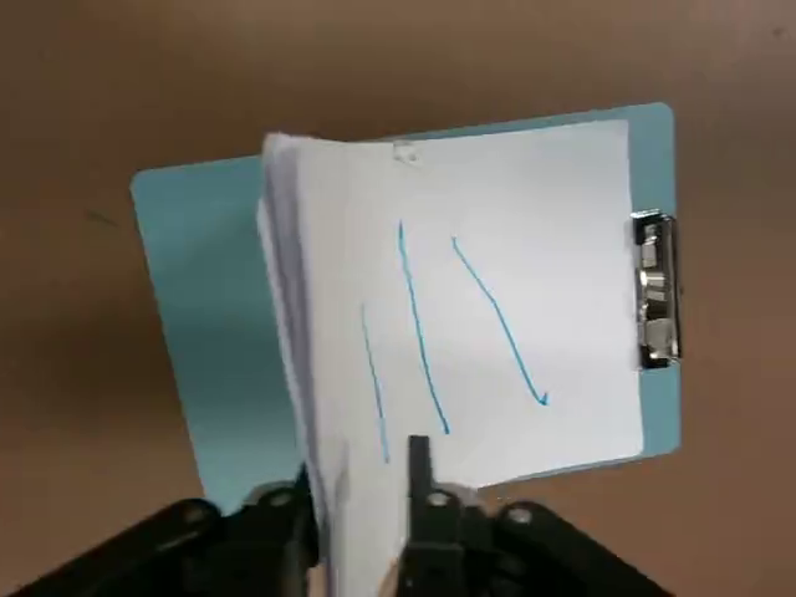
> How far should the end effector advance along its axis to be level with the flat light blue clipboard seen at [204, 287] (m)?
Close to 0.123 meters.
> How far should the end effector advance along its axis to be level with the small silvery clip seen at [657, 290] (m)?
Close to 0.151 meters.
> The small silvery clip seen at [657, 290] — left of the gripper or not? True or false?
false
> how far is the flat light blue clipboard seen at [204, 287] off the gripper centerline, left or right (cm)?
Around 10.5 centimeters to the left.
